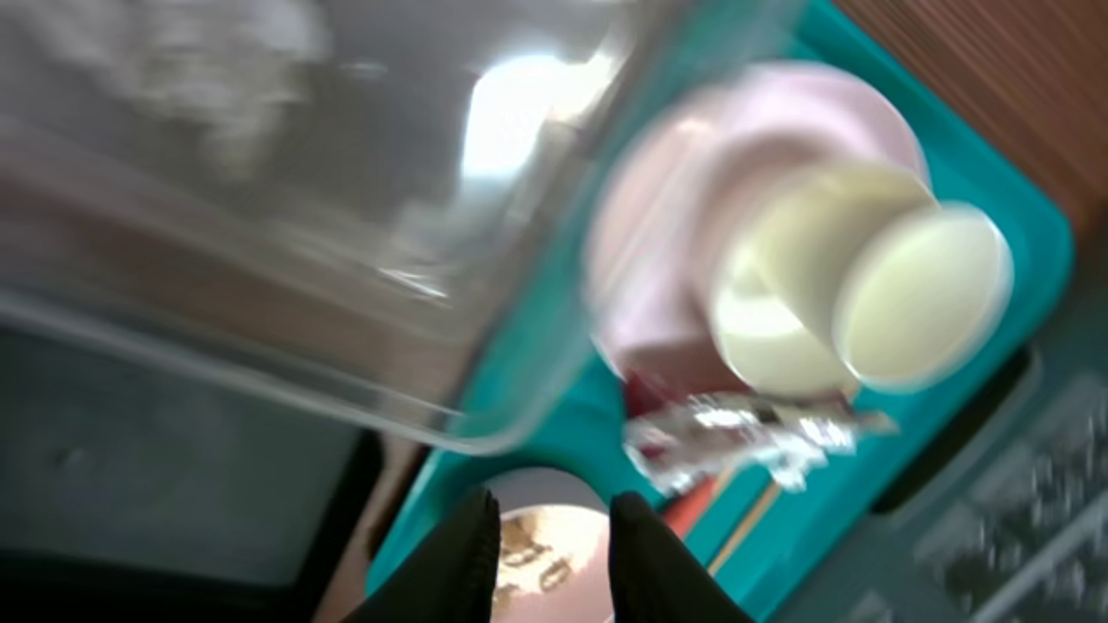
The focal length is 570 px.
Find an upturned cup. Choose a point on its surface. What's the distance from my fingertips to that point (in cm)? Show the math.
Where the fingertips would meet: pixel (550, 512), depth ≈ 9.5 cm
Upturned cup: pixel (918, 295), depth ≈ 21.9 cm
Forward = object depth − fingertip depth = 21.9 − 9.5 = 12.4 cm
Right of the fingertips ≈ 14.3 cm
Down from the fingertips ≈ -4.1 cm
Distance = √(forward² + right² + down²) = √(12.4² + 14.3² + (-4.1)²) = 19.4 cm
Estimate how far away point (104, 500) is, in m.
0.282
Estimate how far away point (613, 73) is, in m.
0.245
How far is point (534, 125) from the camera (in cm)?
24.7
